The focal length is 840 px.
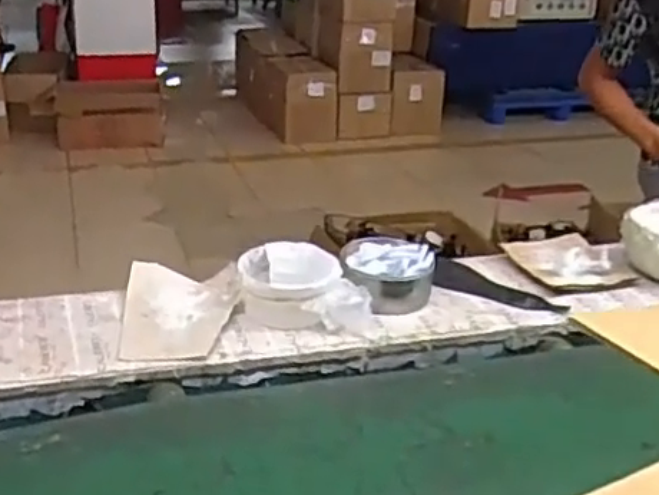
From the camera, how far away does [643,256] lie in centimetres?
114.8

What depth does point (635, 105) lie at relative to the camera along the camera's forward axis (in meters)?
1.86

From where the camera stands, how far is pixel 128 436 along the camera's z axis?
0.82 m

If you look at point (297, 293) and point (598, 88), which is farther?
point (598, 88)

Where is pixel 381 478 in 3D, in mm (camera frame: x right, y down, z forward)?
(48, 218, 801)

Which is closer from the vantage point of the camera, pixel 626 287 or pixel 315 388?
pixel 315 388

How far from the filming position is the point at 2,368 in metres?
0.88

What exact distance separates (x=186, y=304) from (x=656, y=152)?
3.956 feet

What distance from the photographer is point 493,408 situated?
889 millimetres

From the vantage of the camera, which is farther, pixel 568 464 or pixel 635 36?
pixel 635 36

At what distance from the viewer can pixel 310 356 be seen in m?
0.97

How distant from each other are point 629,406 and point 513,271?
0.32 metres

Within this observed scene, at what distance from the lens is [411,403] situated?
0.90m

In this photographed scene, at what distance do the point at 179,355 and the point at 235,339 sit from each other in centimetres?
7.3

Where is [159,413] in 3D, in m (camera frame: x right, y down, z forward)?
(-0.175, 0.171, 0.857)

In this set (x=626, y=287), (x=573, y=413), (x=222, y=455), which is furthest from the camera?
(x=626, y=287)

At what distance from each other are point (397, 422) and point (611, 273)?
0.43 metres

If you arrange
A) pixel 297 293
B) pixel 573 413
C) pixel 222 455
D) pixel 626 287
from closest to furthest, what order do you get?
pixel 222 455 → pixel 573 413 → pixel 297 293 → pixel 626 287

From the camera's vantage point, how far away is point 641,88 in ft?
6.10

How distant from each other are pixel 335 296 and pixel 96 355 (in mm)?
283

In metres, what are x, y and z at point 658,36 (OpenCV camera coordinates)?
(0.677, -0.436, 1.794)

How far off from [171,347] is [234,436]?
0.16 metres

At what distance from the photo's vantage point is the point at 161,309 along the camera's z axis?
3.296 ft
